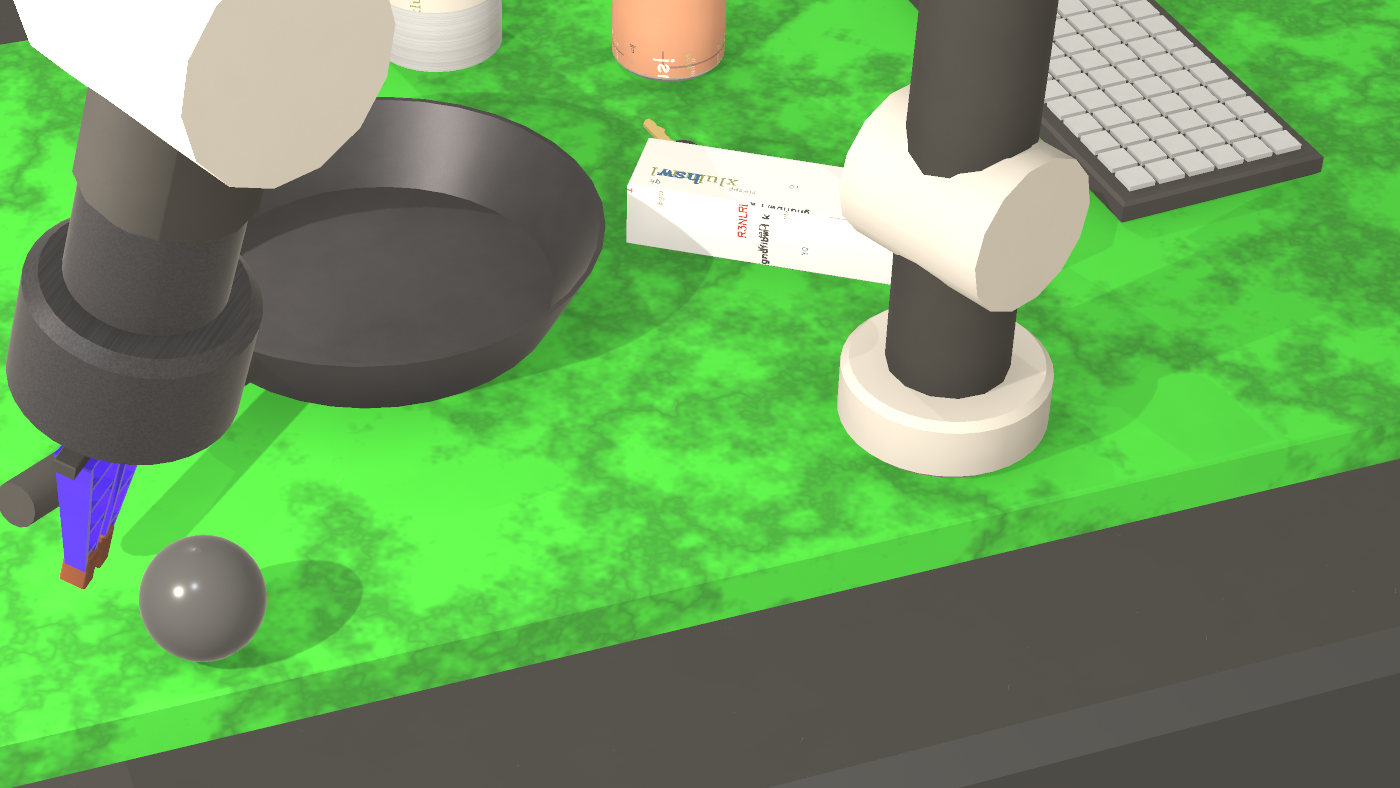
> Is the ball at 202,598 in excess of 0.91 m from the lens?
yes
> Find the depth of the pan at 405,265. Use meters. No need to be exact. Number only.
1.6
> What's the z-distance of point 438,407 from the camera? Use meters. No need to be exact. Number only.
1.5
